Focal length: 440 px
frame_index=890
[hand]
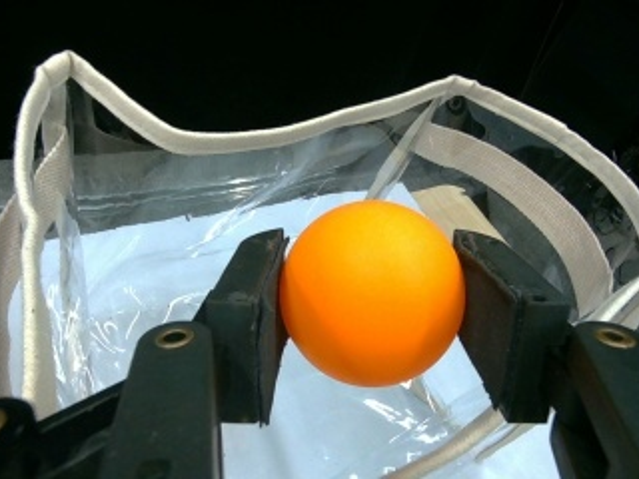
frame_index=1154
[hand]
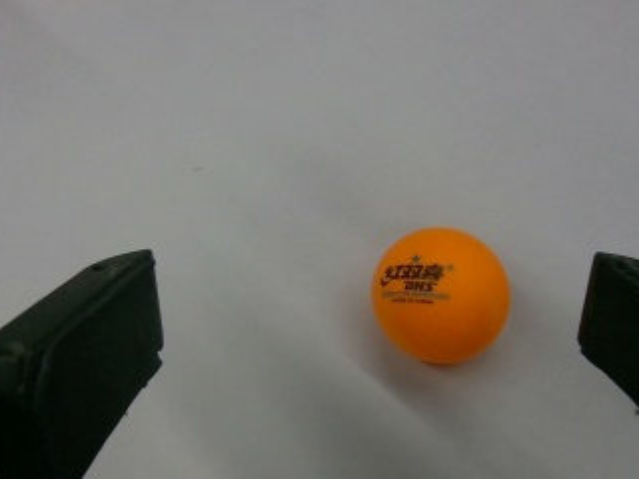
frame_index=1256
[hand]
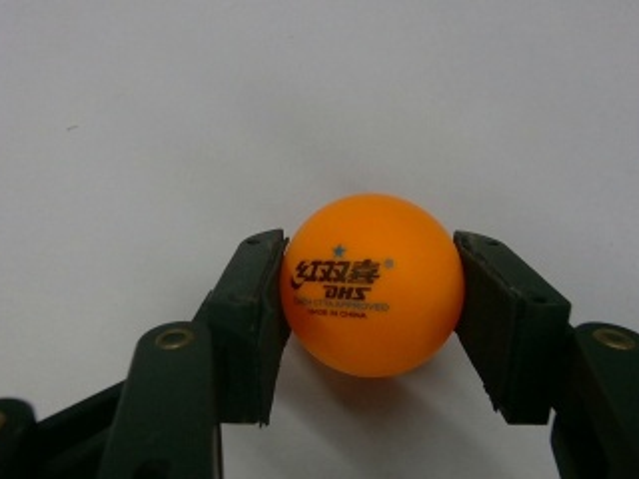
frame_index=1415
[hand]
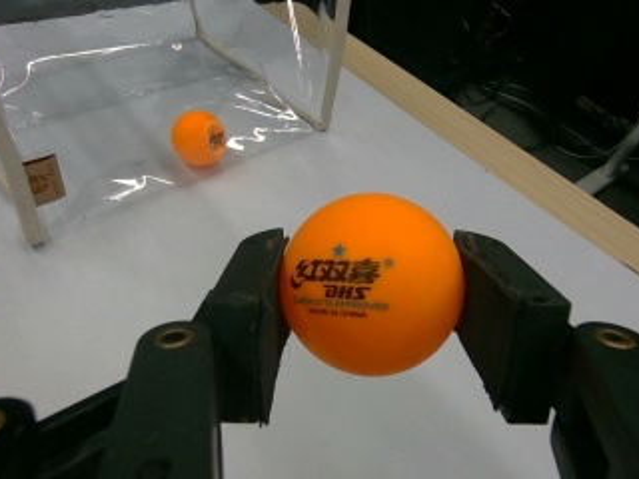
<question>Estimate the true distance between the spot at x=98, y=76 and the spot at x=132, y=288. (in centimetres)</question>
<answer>roughly 23.8 cm</answer>
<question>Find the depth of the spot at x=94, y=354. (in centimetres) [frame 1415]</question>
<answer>roughly 23.7 cm</answer>
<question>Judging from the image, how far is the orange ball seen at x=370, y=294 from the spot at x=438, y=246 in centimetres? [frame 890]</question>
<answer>roughly 1.9 cm</answer>
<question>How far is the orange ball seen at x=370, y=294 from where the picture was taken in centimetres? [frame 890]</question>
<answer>roughly 8.2 cm</answer>
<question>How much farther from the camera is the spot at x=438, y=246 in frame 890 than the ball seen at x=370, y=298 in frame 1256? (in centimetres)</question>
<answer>2.1 cm</answer>
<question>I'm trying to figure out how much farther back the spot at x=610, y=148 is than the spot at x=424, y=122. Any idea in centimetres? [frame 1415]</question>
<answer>roughly 111.4 cm</answer>
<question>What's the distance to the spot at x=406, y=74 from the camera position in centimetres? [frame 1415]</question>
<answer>roughly 53.0 cm</answer>
